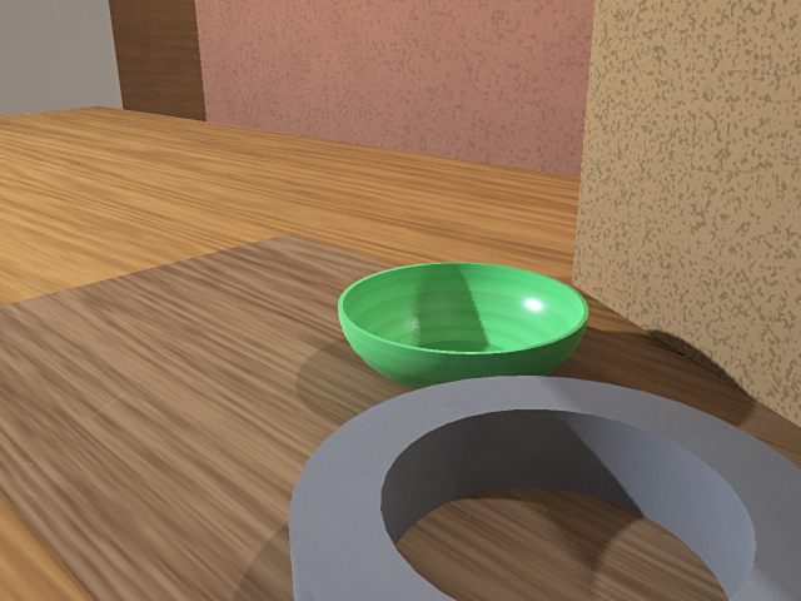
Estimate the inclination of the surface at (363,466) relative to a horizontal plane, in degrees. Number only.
0

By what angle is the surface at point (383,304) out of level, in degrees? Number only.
58

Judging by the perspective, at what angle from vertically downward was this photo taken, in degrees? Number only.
69

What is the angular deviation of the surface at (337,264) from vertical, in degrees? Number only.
90

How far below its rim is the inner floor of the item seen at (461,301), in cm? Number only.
2.5

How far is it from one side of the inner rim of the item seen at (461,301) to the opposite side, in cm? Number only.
8.2

